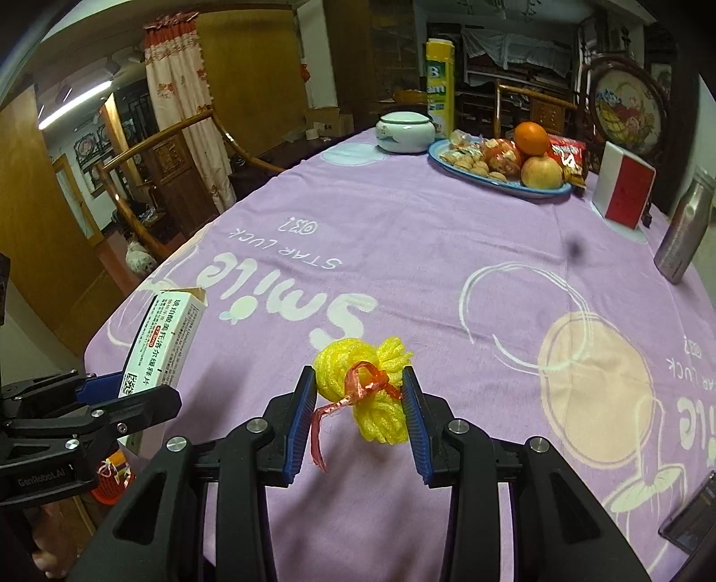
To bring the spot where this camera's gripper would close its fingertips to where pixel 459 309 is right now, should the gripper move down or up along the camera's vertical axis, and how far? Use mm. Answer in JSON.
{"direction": "up", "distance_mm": 32}

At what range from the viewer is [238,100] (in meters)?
1.46

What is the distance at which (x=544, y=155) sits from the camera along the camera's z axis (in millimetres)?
373

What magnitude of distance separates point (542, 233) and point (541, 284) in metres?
0.12

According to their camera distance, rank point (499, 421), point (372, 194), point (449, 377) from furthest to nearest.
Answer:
point (372, 194)
point (449, 377)
point (499, 421)

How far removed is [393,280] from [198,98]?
1.87m

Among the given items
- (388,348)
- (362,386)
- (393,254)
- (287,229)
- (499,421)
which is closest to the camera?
(362,386)

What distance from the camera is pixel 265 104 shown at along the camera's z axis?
66.34 inches

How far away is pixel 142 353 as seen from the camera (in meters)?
0.12

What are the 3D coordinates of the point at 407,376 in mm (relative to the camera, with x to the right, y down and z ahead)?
(20, 30, 111)

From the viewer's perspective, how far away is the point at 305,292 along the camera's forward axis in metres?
0.28

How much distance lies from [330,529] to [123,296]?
1.82 meters

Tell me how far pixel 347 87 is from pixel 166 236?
2530 millimetres

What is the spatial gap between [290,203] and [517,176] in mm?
431

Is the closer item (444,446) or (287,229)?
(444,446)

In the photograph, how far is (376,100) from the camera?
186.6 cm

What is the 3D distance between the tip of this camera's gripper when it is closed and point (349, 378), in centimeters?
2.7

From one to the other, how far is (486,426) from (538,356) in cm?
8.2

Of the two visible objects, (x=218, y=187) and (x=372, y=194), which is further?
(x=218, y=187)

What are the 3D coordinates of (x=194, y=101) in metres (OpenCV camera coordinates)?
(-1.030, -1.268, 1.138)

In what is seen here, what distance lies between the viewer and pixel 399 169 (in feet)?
1.58

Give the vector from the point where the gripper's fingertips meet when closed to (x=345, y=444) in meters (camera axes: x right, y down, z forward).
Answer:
(-0.011, 0.061, 0.045)

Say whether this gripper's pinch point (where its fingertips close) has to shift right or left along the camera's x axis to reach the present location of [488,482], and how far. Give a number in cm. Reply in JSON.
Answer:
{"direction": "right", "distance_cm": 3.1}

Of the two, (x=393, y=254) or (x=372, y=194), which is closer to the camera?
(x=393, y=254)

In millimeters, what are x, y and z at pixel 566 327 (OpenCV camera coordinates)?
(203, 22, 214)

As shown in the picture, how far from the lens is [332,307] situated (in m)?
0.26

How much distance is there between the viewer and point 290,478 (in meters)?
0.07
